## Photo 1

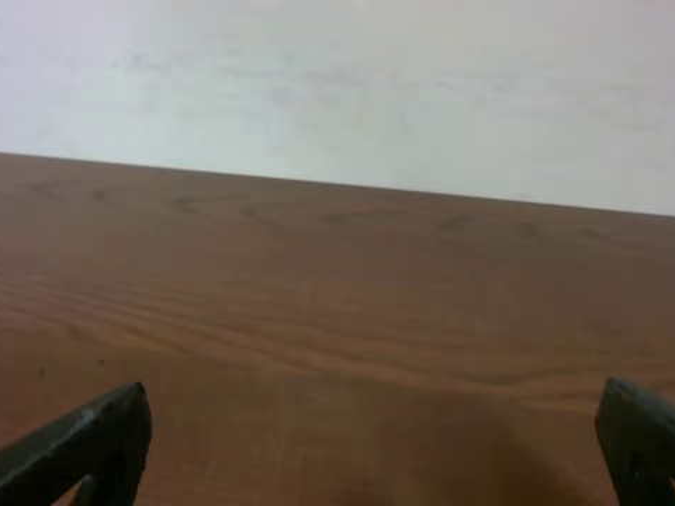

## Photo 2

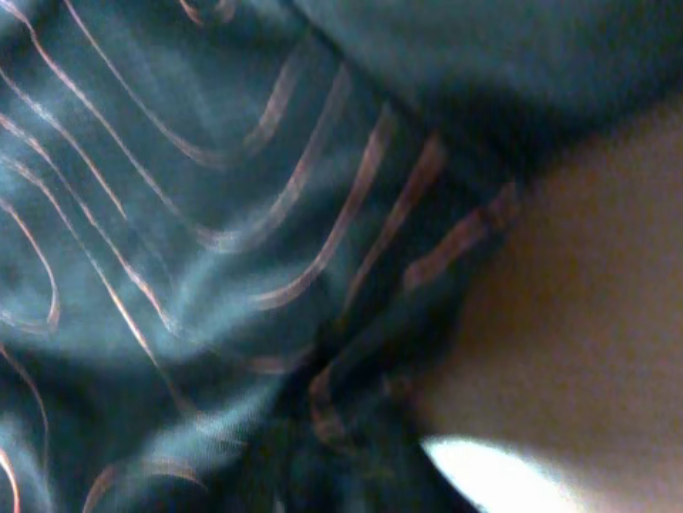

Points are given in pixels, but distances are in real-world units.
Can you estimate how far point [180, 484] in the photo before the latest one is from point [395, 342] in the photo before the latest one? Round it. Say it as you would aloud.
seventeen centimetres
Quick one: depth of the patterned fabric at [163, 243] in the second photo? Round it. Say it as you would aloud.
eleven centimetres
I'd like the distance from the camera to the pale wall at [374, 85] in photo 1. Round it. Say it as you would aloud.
fifty-four centimetres
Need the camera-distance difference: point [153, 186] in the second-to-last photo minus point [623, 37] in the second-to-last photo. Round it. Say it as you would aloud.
sixteen centimetres
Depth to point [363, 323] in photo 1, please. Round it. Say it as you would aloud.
thirty-seven centimetres
